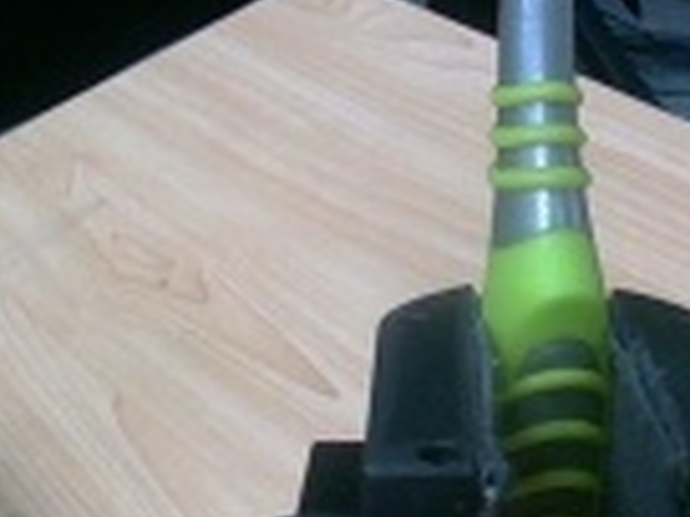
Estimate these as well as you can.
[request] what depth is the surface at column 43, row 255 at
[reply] 448 mm
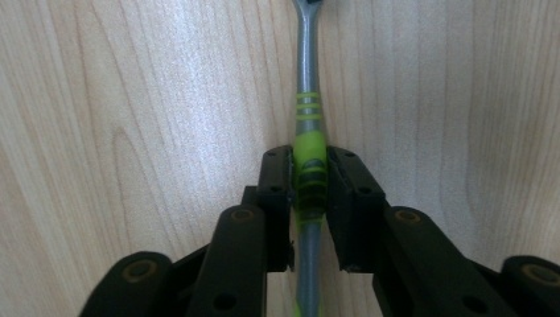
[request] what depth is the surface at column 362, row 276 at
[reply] 122 mm
